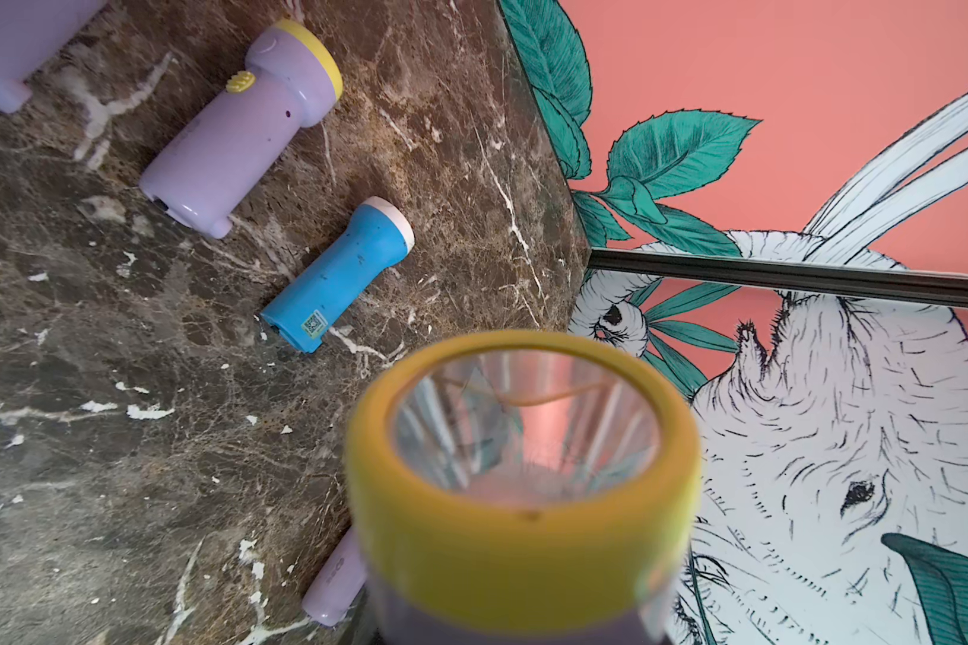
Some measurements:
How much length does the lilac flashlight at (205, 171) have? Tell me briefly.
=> Around 12.3 centimeters long.
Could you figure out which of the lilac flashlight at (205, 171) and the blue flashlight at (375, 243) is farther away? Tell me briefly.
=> It's the blue flashlight.
